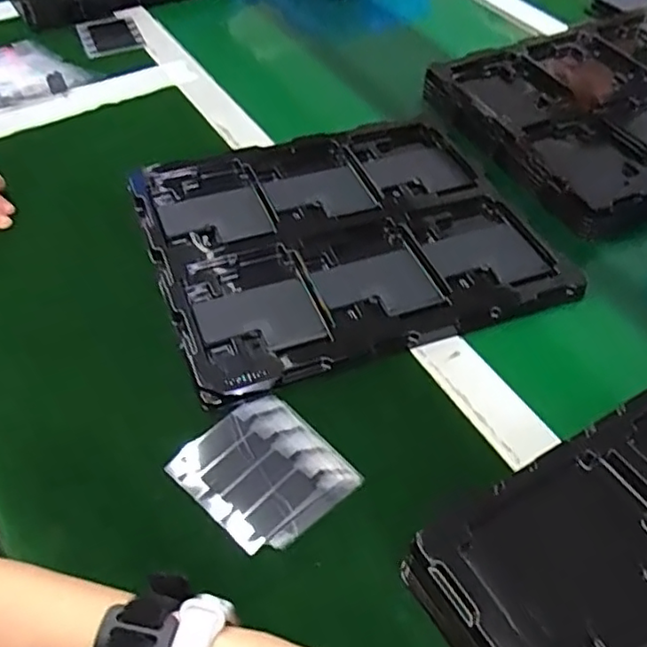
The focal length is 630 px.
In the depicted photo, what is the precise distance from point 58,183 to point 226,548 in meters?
0.437

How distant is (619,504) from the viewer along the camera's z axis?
34.9 cm

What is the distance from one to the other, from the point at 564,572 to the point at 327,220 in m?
0.355

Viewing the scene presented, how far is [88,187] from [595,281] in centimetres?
50.0

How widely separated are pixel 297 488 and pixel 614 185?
0.411 m

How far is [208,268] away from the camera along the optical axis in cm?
52.5

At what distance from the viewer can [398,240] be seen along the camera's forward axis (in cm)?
55.6

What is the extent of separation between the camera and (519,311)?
506mm

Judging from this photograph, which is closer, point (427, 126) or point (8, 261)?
point (8, 261)

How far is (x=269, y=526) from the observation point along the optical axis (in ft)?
1.248

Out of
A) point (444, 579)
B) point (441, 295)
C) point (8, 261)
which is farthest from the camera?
point (8, 261)

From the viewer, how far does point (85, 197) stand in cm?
62.2

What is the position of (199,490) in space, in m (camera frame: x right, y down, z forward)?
(-0.080, 0.108, 0.398)

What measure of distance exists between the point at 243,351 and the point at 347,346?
7.9 cm

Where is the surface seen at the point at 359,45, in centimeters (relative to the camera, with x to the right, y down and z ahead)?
(5.8, -44.8, 106.0)

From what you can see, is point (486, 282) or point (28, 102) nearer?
point (486, 282)

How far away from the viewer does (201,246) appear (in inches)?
21.62

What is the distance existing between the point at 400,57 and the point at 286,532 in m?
0.902

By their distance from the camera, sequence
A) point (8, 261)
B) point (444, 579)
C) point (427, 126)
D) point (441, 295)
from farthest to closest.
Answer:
point (427, 126) > point (8, 261) > point (441, 295) > point (444, 579)

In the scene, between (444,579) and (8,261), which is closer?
(444,579)

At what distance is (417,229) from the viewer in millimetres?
566

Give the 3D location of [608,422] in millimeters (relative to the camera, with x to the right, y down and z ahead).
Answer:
(176, 62, 381)

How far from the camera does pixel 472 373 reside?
0.465 meters
